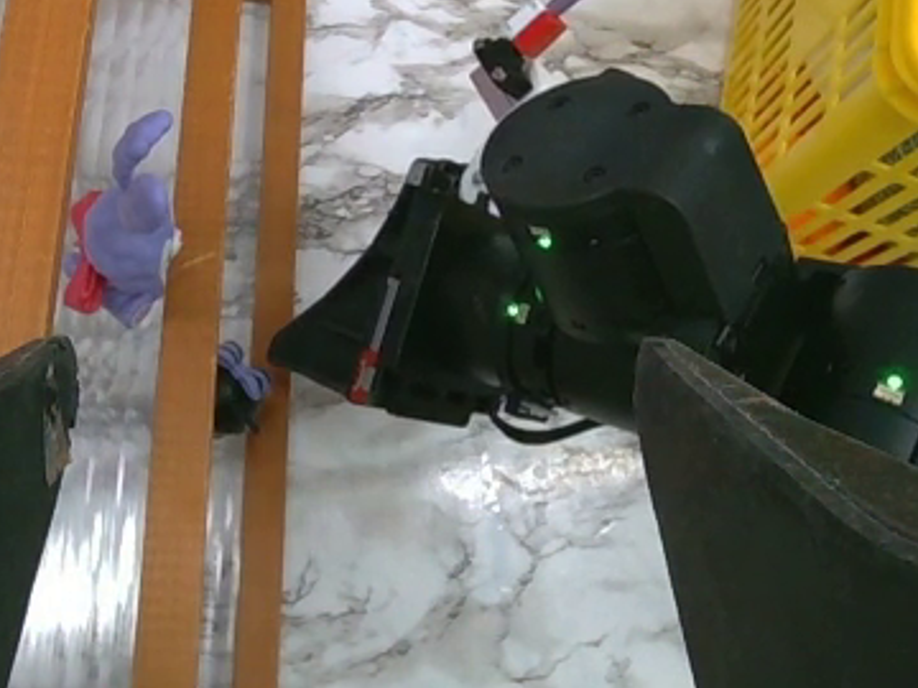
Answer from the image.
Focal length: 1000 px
Measured against the claw, the yellow basket at (x=901, y=161) lies right.
The forward offset of the yellow basket at (x=901, y=161) from the gripper's fingertips along the gripper's axis is 22.0 cm.
